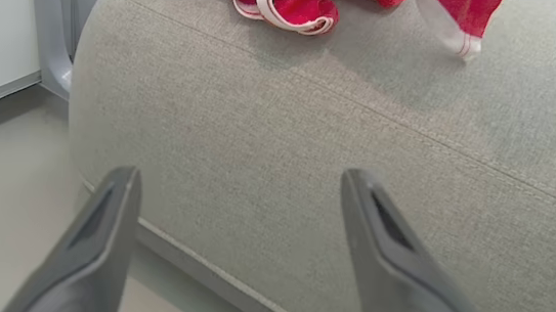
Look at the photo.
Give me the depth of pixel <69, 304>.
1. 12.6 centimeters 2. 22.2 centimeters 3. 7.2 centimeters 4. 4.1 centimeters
3
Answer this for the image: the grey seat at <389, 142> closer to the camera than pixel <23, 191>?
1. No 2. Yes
2
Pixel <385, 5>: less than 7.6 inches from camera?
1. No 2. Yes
1
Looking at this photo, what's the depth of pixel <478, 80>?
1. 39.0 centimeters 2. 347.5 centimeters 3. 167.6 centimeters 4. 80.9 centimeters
1
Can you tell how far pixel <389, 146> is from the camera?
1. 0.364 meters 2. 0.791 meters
1
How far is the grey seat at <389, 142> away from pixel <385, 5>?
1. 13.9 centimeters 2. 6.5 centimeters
1
